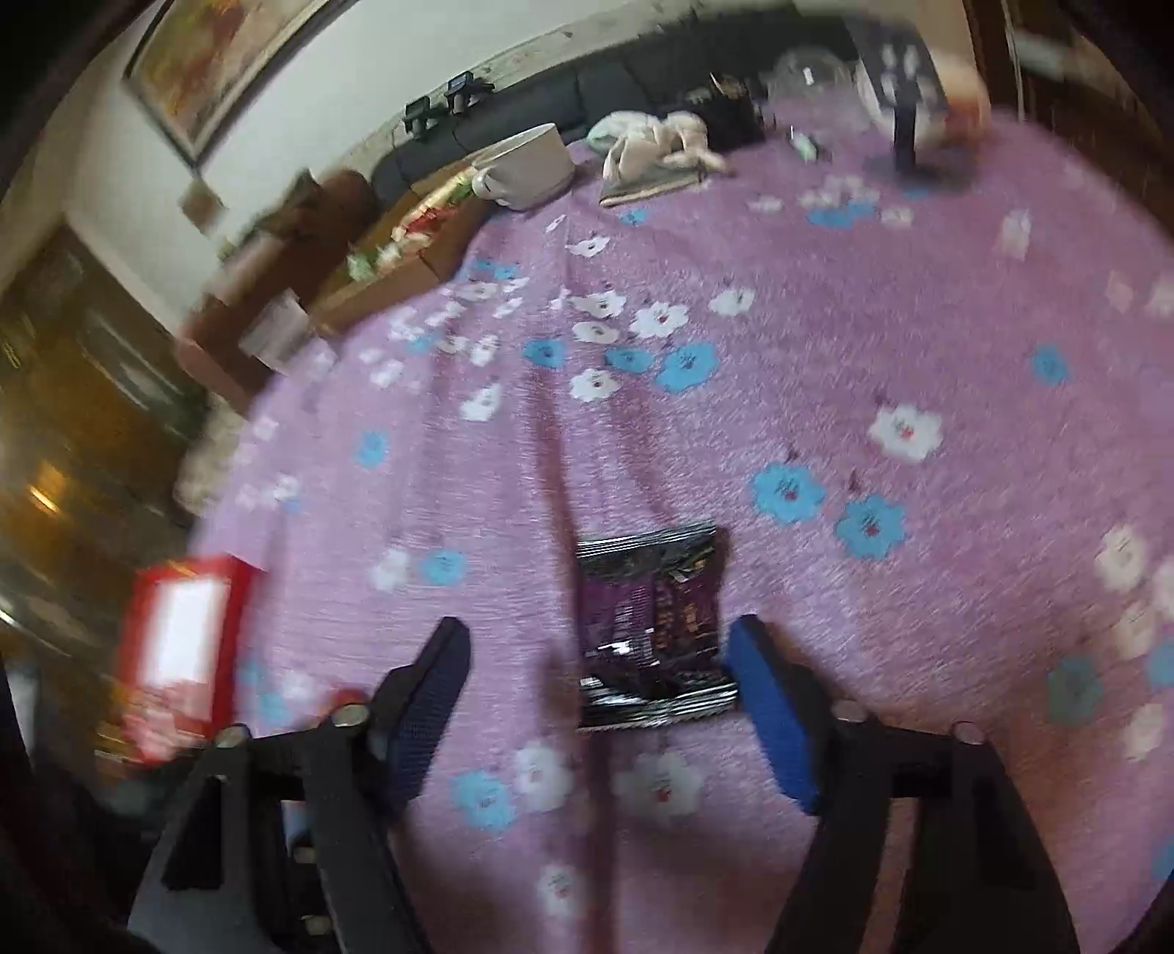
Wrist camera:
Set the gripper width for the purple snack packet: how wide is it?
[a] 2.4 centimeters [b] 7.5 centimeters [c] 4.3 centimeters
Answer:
c
